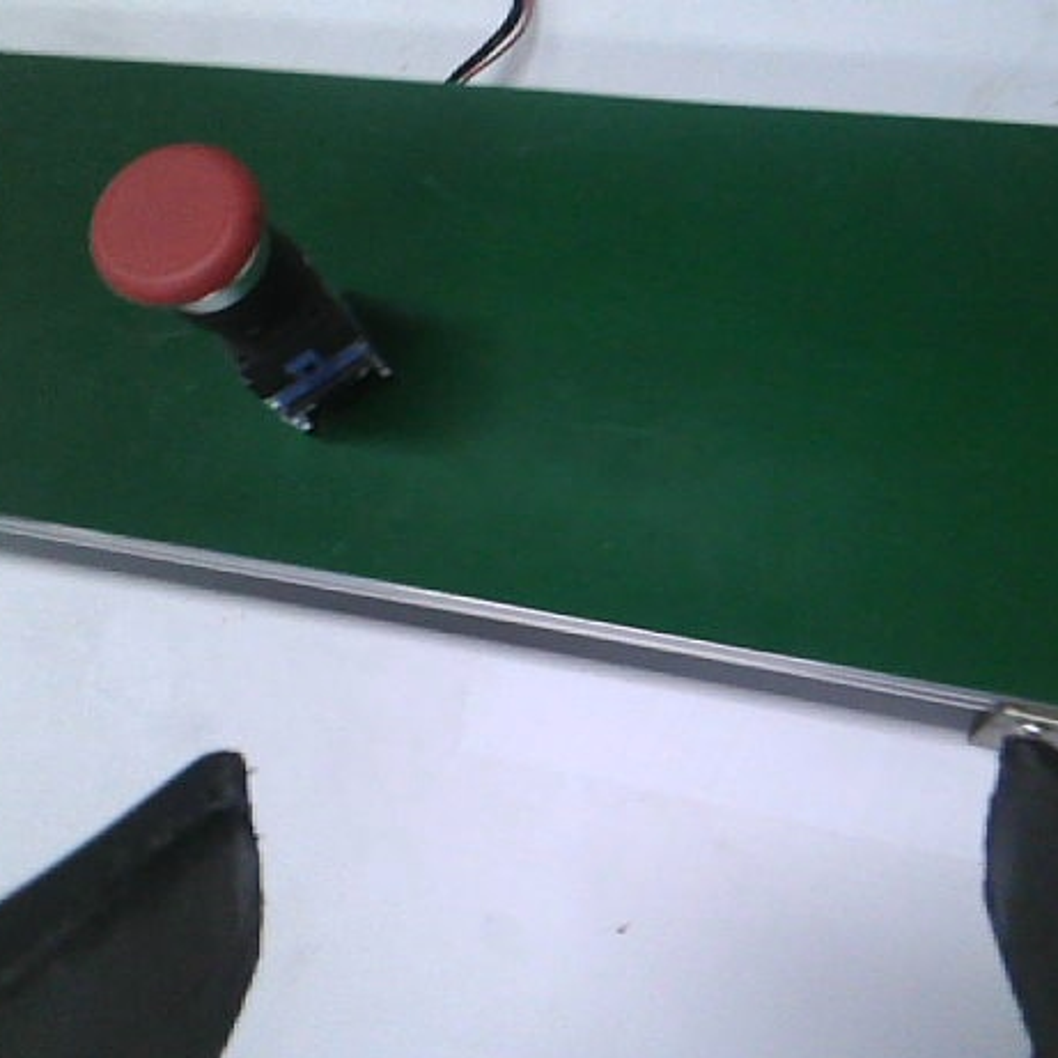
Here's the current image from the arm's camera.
### After turning the image 90 degrees clockwise, is the green conveyor belt seen at x=955, y=402 above or below the red button seen at x=180, y=216?
Below.

### To stop the red button seen at x=180, y=216 from being pushed sideways into the green conveyor belt seen at x=955, y=402, which side of the red button seen at x=180, y=216 should a stopper go on, right or left, as the camera sees it?
Right.

